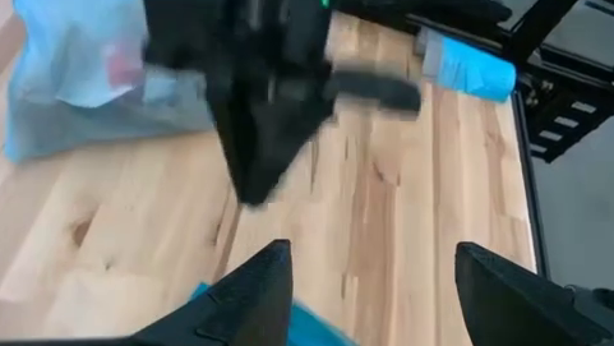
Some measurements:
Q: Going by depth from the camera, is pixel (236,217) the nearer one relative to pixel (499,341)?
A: nope
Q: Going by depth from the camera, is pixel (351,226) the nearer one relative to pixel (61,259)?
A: nope
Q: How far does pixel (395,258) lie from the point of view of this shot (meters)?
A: 0.453 meters
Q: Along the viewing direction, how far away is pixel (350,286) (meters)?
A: 0.424 meters
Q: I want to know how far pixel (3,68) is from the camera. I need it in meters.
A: 0.474 meters
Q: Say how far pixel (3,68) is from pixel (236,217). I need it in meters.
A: 0.299 meters
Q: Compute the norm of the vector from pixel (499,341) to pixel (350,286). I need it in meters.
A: 0.356 meters
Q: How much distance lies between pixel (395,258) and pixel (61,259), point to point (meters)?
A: 0.324 meters
